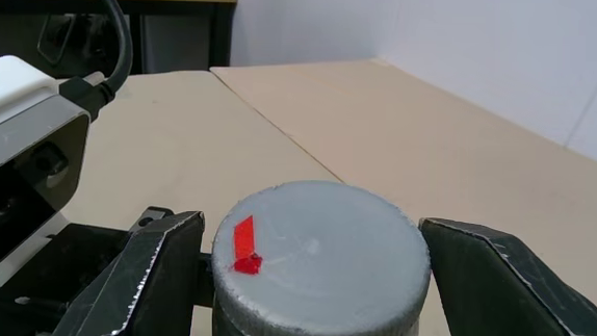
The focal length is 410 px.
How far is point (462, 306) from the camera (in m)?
0.084
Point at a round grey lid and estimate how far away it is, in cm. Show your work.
Location: (321, 264)
Edge pixels: (213, 272), (429, 272)
Size in pixels = 429 - 213 = 216 px
Actual size ≈ 4.3 cm
Depth = focal length · actual size / size in pixels = 410 · 4.3 / 216 = 8.2 cm
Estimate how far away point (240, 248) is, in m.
0.085
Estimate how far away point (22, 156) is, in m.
0.100
